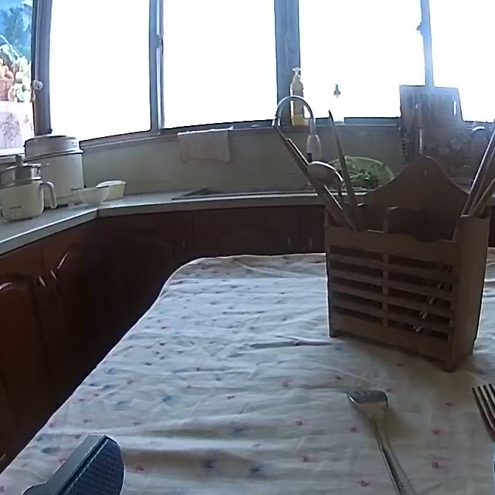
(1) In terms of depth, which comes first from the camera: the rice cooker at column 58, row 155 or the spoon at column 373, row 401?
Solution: Looking at the rice cooker at column 58, row 155 and the spoon at column 373, row 401, the camera sits closer to the spoon.
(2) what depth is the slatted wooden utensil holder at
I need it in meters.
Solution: From where the picture was taken, the slatted wooden utensil holder is about 0.402 m away.
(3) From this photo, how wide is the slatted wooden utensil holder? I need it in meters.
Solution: The width of the slatted wooden utensil holder is 0.156 m.
